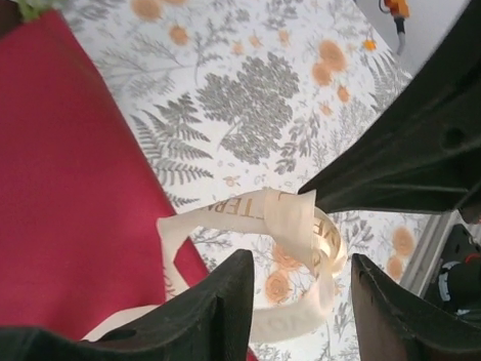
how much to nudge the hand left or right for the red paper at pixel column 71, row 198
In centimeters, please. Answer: Probably 16.5 centimeters left.
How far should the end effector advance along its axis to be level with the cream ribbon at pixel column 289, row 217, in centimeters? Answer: The cream ribbon at pixel column 289, row 217: 3.3 centimeters.
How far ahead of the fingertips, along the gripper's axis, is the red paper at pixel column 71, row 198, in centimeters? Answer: Around 10.5 centimeters to go.
